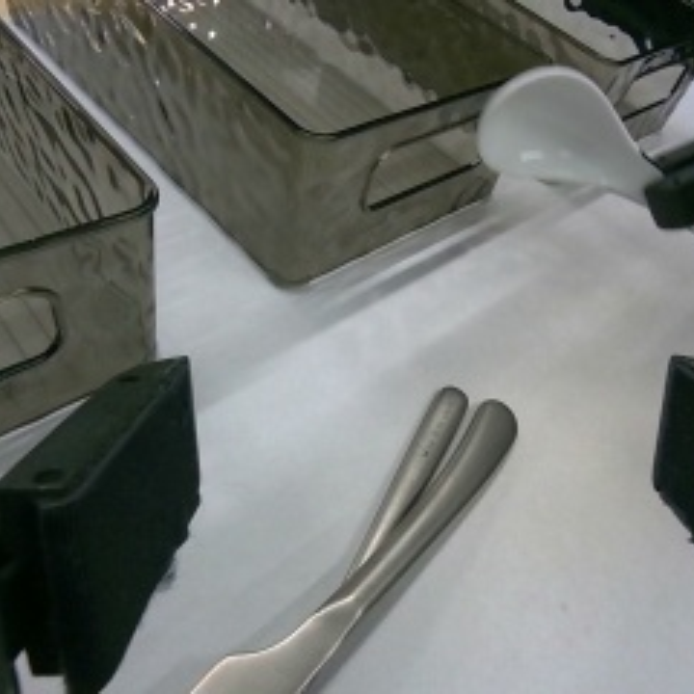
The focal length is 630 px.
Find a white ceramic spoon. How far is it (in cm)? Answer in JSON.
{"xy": [550, 131], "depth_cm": 24.0}
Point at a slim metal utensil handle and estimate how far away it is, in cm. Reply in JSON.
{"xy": [449, 406], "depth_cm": 24.7}
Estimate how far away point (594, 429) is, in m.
0.26
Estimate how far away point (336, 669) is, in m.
0.18
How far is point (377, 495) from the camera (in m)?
0.22
